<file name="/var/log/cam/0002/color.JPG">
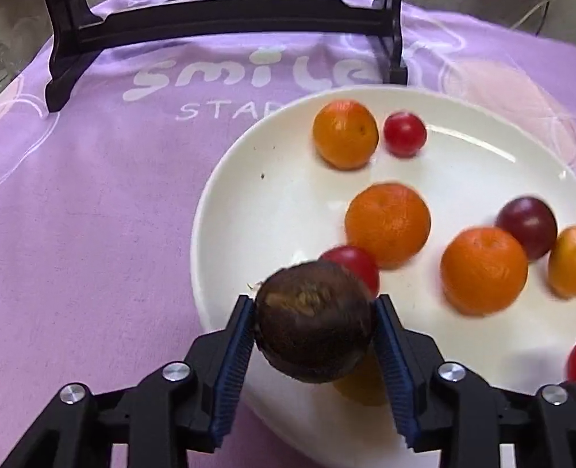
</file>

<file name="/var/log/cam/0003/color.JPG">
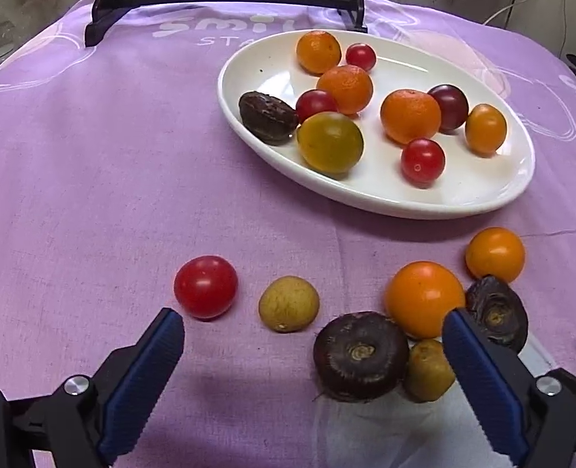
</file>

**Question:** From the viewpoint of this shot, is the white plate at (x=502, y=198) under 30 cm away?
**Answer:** yes

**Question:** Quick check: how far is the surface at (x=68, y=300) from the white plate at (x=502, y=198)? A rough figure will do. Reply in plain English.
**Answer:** They're about 25 cm apart.

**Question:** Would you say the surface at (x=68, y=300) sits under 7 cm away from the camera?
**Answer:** no

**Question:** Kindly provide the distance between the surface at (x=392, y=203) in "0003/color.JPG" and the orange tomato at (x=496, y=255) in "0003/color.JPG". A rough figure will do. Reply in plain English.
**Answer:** Looks like 7 cm.

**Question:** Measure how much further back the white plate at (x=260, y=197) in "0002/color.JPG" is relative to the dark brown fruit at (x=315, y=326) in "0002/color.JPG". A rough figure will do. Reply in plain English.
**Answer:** Looks like 10 cm.

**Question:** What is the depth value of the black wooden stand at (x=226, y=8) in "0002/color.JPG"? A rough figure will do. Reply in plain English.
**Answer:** It's roughly 29 cm from the lens.

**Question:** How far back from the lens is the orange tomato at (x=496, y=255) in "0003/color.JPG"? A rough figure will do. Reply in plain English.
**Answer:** Estimated at 17 cm.

